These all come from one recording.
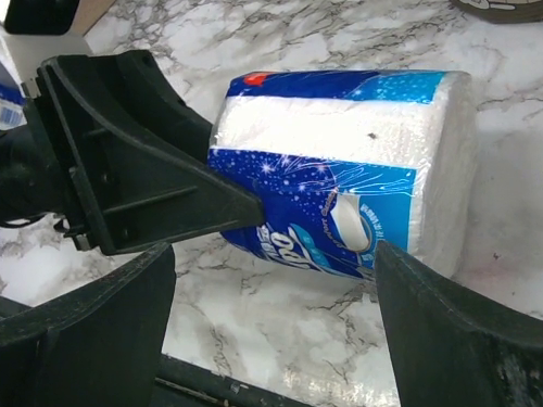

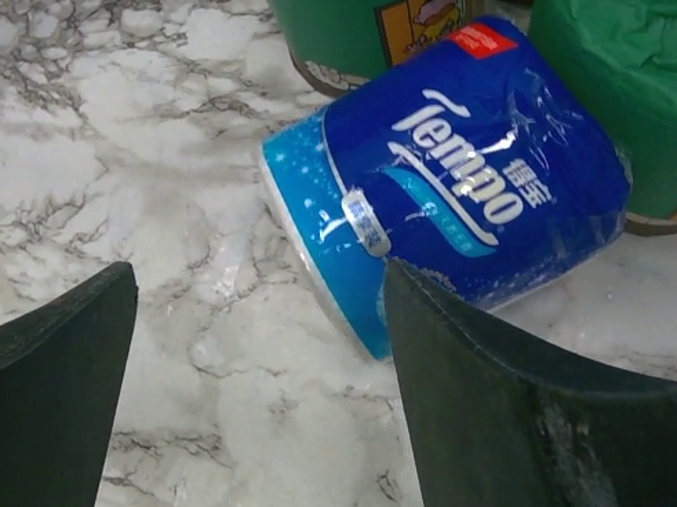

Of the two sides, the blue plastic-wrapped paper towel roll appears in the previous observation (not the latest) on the right.
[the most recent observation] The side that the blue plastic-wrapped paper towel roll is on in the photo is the right.
